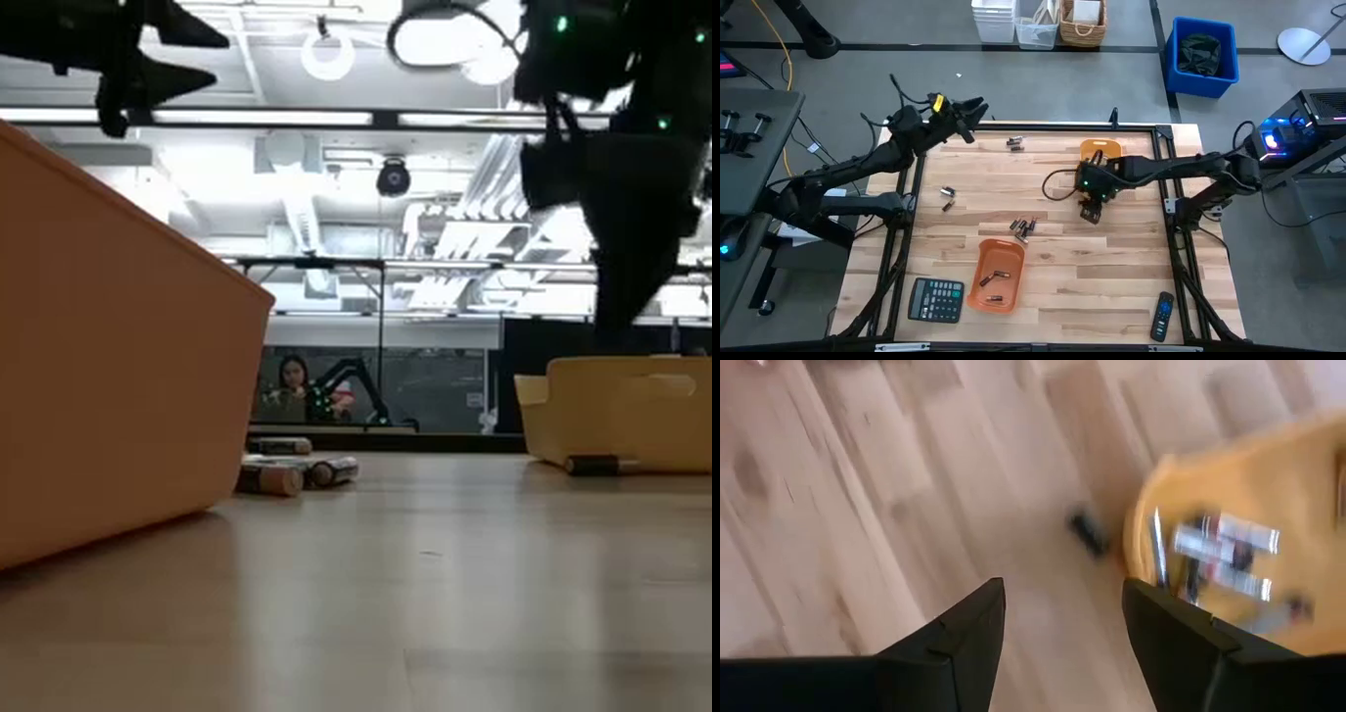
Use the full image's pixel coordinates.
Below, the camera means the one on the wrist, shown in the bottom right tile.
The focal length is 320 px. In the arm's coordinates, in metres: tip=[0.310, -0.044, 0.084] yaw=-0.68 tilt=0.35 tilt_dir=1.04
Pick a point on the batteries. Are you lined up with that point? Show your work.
Batteries: pixel (1224, 551)
Spot straight below the gripper: (1063, 563)
Offset right in the image ≈ 0.099 m
Offset up in the image ≈ 0.008 m
Image right, in the arm's axes = (cos(yaw), sin(yaw)) = (cos(-0.68), sin(-0.68)) = (0.778, -0.629)
Image up, in the arm's axes = (-sin(yaw), cos(yaw)) = (0.629, 0.778)
Move = offset right · image right + offset up · image up = 0.099 · (0.778, -0.629) + 0.008 · (0.629, 0.778) = (0.082, -0.056) m
New position = tip + move = (0.310, -0.044) + (0.082, -0.056) = (0.392, -0.100) m
Distance to move = √(0.082² + (-0.056)²) = 0.099 m
Lined up (within 0.02 m)? 0.099 ≥ 0.02, so no
